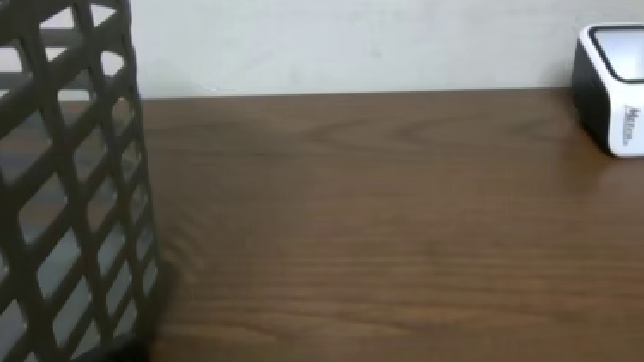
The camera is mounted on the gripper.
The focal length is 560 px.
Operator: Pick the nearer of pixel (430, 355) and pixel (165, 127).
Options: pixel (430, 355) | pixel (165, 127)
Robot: pixel (430, 355)
